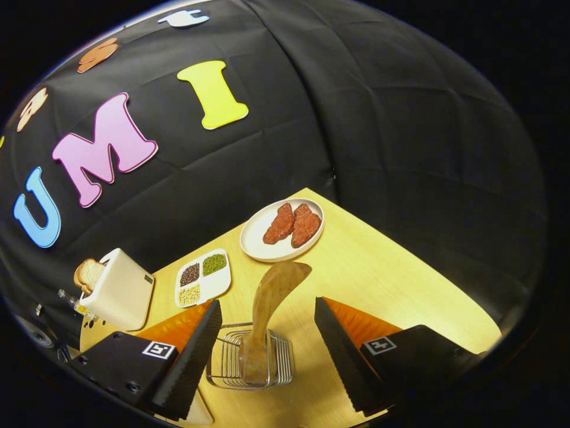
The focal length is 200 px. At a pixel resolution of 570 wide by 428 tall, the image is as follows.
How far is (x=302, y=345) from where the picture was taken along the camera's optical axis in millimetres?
213

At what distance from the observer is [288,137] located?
2.239 feet

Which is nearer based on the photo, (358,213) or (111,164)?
(111,164)

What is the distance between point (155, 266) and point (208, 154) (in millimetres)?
514

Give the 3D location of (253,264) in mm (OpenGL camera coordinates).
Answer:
(-67, -124, -400)

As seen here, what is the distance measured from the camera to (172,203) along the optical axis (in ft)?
1.814

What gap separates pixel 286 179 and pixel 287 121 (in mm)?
261

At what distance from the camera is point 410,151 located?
0.537 meters

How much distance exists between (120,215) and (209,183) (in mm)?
346

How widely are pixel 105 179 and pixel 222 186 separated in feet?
1.374

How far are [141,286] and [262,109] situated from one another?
759 millimetres

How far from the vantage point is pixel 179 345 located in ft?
0.209

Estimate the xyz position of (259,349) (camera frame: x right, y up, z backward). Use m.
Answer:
(-0.020, -0.149, -0.140)

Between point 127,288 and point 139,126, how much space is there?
538 millimetres

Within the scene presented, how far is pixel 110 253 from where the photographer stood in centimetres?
35.2

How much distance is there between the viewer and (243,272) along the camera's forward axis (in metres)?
0.387

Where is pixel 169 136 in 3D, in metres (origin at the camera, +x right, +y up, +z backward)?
(-0.352, 0.282, -0.471)

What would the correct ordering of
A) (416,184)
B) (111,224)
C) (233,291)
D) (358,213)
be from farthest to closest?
(358,213) → (416,184) → (111,224) → (233,291)

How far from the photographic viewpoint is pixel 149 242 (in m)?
0.549

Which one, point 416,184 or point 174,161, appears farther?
point 416,184

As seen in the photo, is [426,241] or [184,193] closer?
[184,193]

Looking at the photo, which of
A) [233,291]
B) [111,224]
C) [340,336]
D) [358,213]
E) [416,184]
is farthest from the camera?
[358,213]

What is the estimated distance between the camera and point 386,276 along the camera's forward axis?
26.7 centimetres
